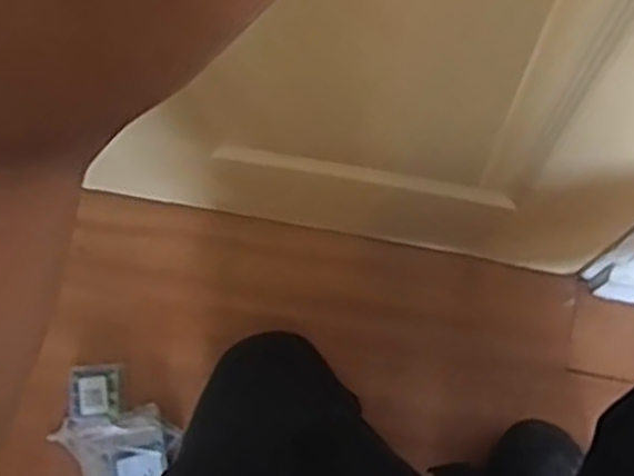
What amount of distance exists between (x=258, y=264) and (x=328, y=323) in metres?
0.108

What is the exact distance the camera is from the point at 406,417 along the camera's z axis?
0.980 m

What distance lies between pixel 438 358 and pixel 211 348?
0.268m

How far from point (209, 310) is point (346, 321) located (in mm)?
165

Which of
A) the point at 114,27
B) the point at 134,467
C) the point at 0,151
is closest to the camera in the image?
the point at 114,27

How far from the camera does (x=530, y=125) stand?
0.603 meters

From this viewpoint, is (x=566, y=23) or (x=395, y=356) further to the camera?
(x=395, y=356)

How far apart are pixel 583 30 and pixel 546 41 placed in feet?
0.074

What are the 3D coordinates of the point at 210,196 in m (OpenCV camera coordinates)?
(-0.121, -0.047, 0.978)

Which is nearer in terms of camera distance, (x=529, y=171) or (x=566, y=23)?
(x=566, y=23)

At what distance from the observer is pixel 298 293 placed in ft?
3.320

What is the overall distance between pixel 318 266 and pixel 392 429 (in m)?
0.208

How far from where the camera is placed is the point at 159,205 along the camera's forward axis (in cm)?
101.6

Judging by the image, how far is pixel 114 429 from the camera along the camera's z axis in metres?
0.925

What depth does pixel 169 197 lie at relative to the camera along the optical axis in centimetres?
100.1

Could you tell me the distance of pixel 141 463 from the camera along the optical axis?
0.925 meters

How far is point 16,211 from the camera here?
0.279m

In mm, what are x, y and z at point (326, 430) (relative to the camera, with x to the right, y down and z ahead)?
(9, 176, 779)

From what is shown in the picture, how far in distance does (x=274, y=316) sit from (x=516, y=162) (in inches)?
16.53

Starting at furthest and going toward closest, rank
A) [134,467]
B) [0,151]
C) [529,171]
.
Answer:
[134,467] → [529,171] → [0,151]

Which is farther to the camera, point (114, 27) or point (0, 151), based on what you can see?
point (0, 151)

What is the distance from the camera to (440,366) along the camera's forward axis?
0.988 m

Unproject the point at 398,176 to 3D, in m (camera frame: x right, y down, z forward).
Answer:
(0.075, -0.057, 0.785)
